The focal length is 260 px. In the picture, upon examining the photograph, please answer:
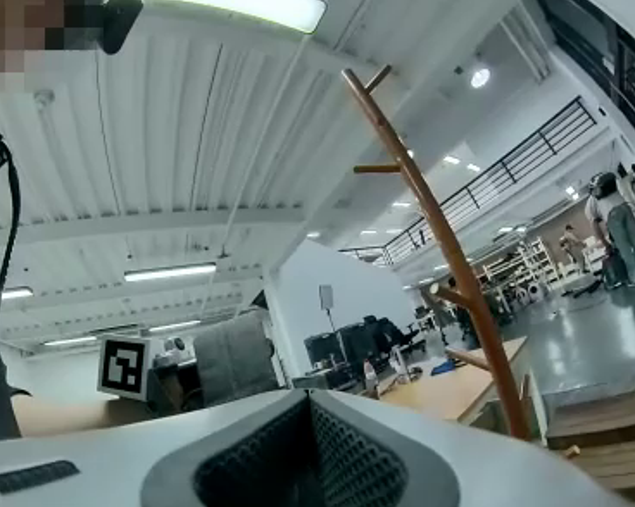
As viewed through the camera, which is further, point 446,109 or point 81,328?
point 446,109

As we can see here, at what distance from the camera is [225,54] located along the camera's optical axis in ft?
4.552

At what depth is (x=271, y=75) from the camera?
1647 mm

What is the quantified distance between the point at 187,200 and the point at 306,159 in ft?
4.265

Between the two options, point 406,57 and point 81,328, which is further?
point 81,328

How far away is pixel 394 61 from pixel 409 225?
20.450 ft

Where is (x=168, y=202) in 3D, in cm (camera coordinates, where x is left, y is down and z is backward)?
(150.8, -53.0, -242.9)

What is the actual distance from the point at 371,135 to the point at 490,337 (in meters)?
2.224

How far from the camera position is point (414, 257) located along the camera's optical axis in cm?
712.4

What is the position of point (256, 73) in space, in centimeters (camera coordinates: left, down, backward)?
(41.6, -124.4, -159.1)

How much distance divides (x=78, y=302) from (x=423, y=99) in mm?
5193

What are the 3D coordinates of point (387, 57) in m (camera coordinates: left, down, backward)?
(-0.537, -1.518, -1.740)

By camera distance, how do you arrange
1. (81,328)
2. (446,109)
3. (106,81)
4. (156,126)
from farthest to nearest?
(446,109) > (81,328) > (156,126) > (106,81)

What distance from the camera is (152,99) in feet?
4.761

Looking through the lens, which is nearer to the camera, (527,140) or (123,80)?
(123,80)

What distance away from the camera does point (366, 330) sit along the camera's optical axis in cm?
510.5

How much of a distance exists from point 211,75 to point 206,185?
1146 millimetres

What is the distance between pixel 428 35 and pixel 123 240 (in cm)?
361.8

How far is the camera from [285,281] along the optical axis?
484.9 cm

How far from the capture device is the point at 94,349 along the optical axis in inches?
173.91

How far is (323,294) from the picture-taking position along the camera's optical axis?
4.544m

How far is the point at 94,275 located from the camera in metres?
3.028

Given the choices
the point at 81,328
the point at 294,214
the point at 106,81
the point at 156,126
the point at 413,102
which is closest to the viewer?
the point at 106,81
